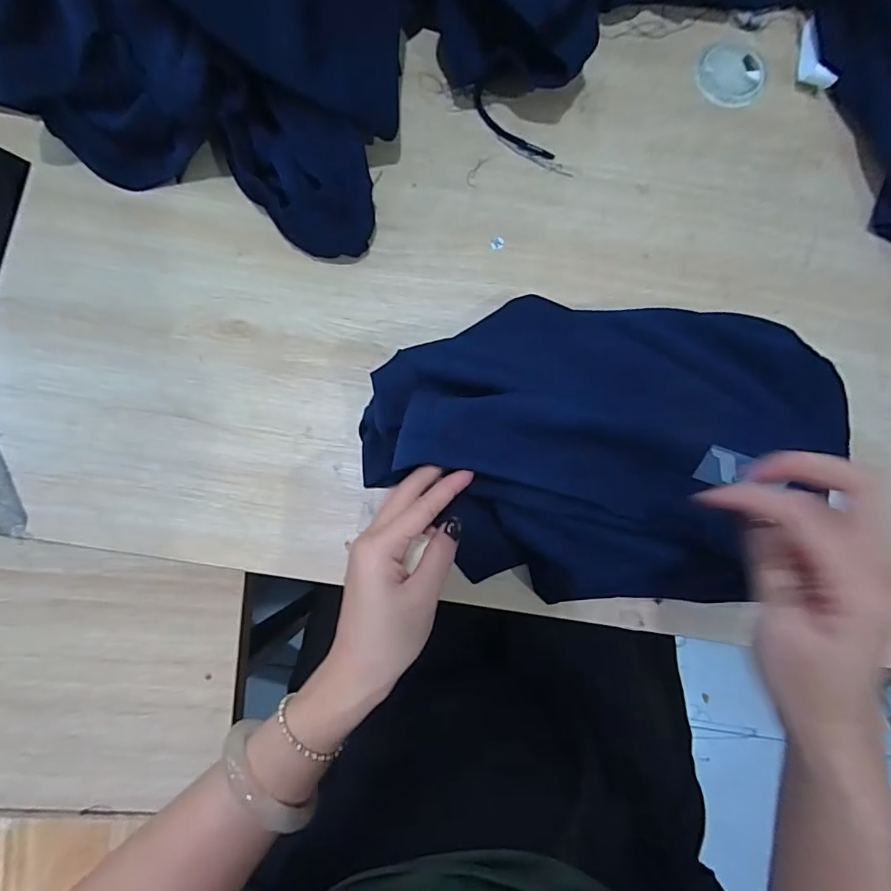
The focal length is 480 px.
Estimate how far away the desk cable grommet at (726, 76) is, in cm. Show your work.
Edge pixels: (695, 76), (765, 76)
Physical size: about 6.3 cm
Size in pixels = 765 - 695 = 70 px
Distance = focal length * physical size / size in pixels = 480 * 6.3 / 70 = 43.2 cm
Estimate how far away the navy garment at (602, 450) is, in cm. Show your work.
Edge pixels: (363, 416), (848, 456)
Physical size: about 35.4 cm
Size in pixels = sqrt((848 - 363)^2 + (456 - 416)^2) = 487 px
Distance = focal length * physical size / size in pixels = 480 * 35.4 / 487 = 34.9 cm
